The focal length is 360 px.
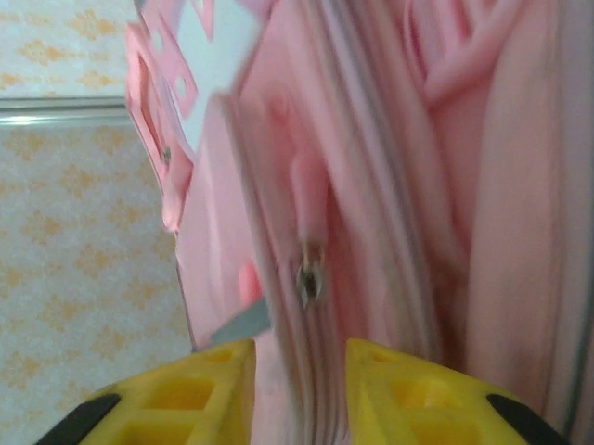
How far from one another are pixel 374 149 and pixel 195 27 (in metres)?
0.14

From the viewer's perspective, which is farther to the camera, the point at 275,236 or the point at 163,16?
the point at 163,16

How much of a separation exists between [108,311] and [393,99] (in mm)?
660

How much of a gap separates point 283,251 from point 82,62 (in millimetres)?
569

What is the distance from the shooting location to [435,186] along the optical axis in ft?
0.31

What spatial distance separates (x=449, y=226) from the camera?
0.10 meters

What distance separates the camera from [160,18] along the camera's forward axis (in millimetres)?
217

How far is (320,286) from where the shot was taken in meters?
0.11

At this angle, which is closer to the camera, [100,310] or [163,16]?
[163,16]

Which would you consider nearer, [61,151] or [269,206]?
[269,206]

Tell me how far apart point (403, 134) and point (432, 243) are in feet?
0.10

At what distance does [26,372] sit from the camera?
0.56 metres

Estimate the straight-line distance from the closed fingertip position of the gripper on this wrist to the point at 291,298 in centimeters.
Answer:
1.8

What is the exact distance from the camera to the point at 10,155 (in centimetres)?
58.2

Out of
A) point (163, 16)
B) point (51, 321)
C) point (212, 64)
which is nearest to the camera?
point (212, 64)

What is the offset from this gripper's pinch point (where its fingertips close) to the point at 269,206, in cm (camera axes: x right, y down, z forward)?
(-1.0, -3.9, 1.9)

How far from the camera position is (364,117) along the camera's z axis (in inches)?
3.66

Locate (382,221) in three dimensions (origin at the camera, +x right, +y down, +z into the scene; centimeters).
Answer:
(2.1, 0.0, 9.4)

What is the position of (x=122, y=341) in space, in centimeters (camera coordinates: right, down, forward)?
(-30.7, 21.1, 62.2)

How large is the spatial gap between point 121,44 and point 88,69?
86 mm

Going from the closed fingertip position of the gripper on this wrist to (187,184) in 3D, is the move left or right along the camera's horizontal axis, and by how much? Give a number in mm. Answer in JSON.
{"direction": "left", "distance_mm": 77}

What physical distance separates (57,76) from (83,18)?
0.15 metres

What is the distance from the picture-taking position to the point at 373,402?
0.06 metres

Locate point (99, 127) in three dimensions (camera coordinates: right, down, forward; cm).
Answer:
(-36.2, -16.6, 64.8)

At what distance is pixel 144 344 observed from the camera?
63.7 centimetres

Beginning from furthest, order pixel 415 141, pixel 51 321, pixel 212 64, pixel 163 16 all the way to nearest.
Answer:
pixel 51 321
pixel 163 16
pixel 212 64
pixel 415 141

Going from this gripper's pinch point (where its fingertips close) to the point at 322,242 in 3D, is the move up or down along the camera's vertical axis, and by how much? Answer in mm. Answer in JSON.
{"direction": "up", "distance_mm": 28}
